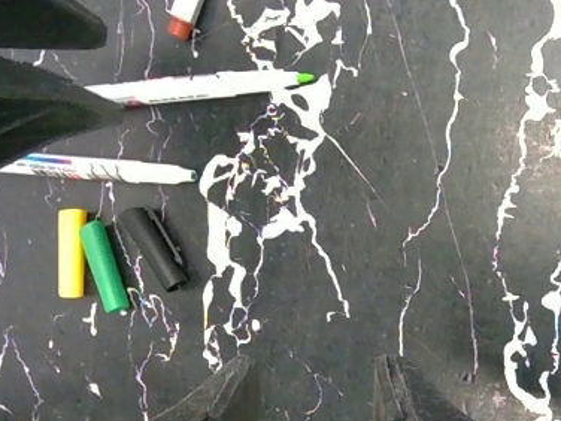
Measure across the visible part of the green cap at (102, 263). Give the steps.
Actual size ~ 4.2 cm
Endpoints: (89, 223), (118, 311)
Size in the image = sqrt((118 - 89)**2 + (311 - 223)**2) = 93 px
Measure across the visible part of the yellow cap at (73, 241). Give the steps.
Actual size ~ 4.1 cm
Endpoints: (73, 209), (73, 297)
Size in the image = 297 - 209 = 88 px
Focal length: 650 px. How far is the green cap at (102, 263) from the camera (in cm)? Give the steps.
Distance = focal length * actual size / size in the image = 650 * 4.2 / 93 = 29.4 cm
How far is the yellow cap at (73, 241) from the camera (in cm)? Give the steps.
Distance = focal length * actual size / size in the image = 650 * 4.1 / 88 = 30.3 cm
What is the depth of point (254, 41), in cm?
26.7
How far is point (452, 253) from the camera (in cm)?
24.3
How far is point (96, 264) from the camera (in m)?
0.296
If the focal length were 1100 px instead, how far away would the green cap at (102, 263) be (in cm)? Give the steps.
Distance = focal length * actual size / size in the image = 1100 * 4.2 / 93 = 49.7 cm
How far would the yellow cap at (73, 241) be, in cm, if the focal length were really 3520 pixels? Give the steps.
Distance = focal length * actual size / size in the image = 3520 * 4.1 / 88 = 164.0 cm
